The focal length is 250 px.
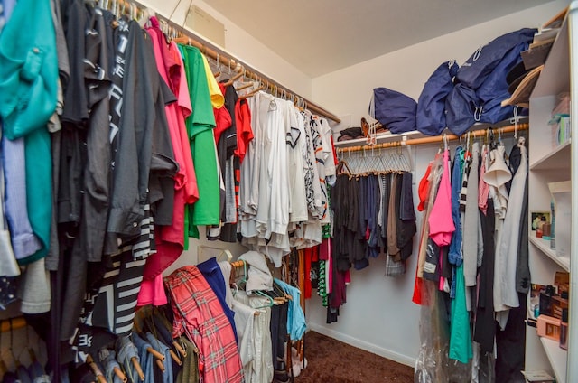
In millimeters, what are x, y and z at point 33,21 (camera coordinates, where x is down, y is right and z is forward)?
(-405, -607, 605)

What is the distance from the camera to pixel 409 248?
1909 millimetres

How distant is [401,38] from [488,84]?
800mm

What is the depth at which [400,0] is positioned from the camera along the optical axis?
1.62 metres

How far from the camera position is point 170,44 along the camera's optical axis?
3.27ft

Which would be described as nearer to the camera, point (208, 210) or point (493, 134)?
point (208, 210)

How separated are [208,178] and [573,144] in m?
1.15

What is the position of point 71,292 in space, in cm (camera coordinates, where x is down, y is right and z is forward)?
(27, -58, 68)

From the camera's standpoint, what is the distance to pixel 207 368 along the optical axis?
3.63ft

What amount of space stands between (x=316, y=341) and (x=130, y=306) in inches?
81.1

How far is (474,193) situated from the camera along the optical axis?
146 centimetres

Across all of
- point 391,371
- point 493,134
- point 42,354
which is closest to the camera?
point 42,354

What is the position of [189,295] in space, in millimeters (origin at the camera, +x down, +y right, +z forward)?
(499, -477, 1216)

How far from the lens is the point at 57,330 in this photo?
2.24ft

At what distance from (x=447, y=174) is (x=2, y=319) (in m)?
2.13

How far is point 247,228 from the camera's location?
1.42 m

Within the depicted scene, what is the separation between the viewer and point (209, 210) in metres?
0.97

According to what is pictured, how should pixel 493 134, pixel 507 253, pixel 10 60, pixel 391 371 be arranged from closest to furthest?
pixel 10 60, pixel 507 253, pixel 493 134, pixel 391 371

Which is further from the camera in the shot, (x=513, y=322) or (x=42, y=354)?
(x=513, y=322)

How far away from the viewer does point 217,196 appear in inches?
39.0

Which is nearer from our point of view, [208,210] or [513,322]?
[208,210]

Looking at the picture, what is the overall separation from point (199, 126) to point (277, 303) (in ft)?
3.58

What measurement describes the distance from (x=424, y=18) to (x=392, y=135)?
819 millimetres
